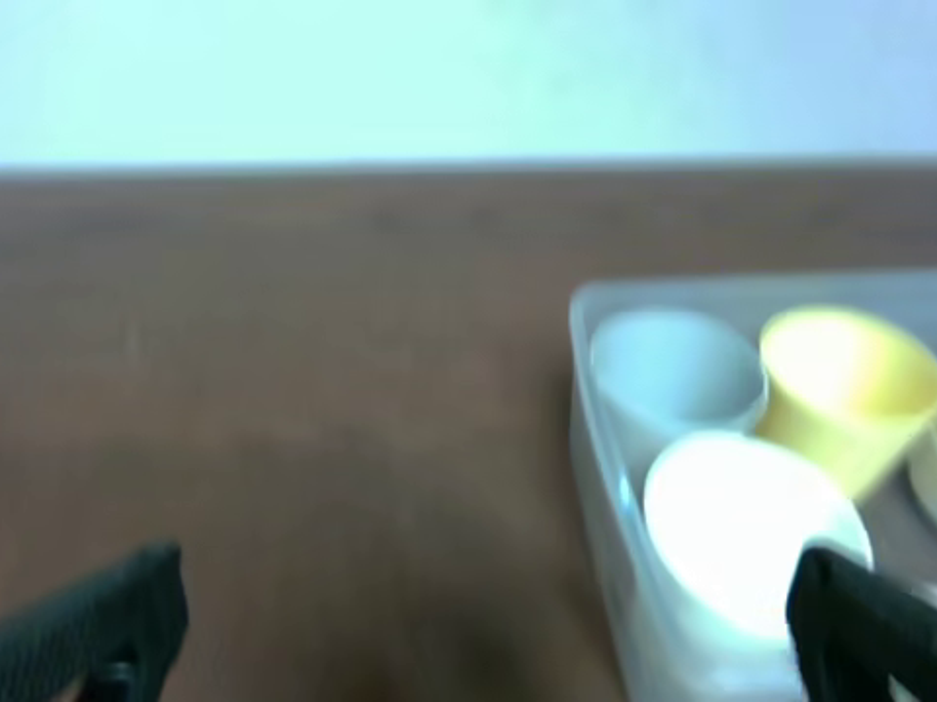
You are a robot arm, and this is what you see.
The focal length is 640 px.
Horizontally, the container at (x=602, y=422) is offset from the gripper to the right.
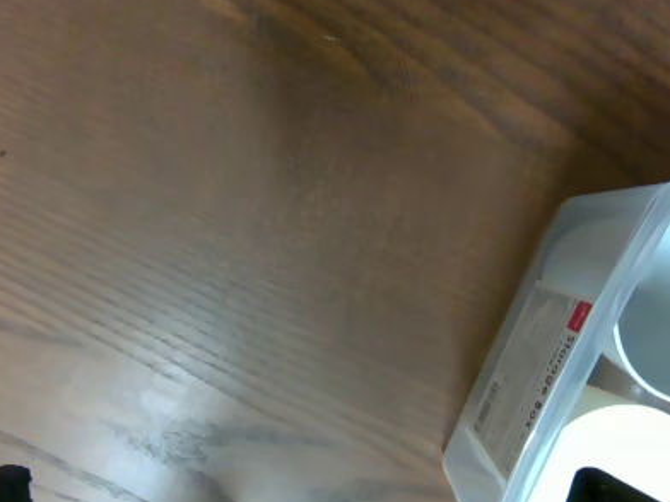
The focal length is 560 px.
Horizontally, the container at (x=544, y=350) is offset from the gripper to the right.
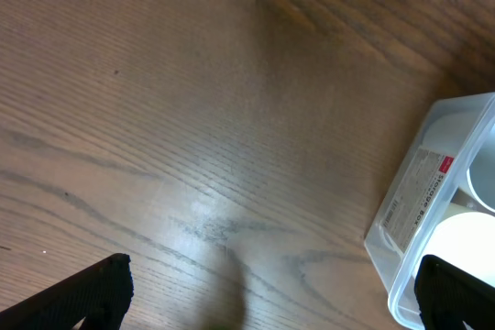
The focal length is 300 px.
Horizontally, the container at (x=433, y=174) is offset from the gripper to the right.
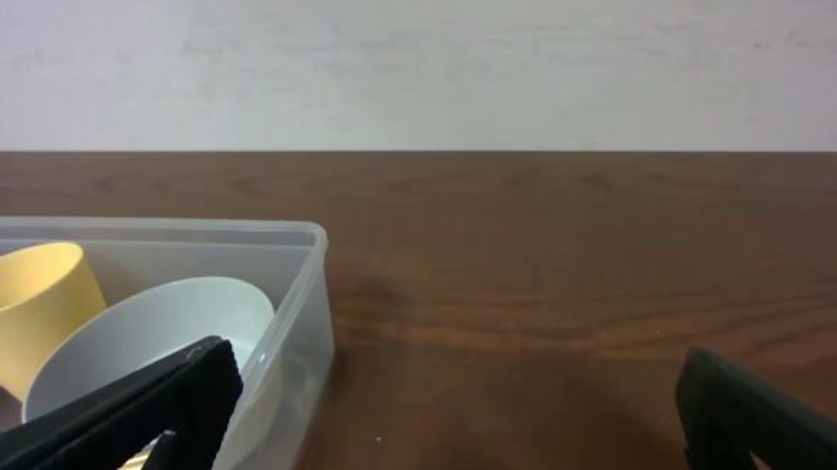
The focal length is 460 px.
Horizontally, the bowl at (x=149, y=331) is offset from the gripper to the left.
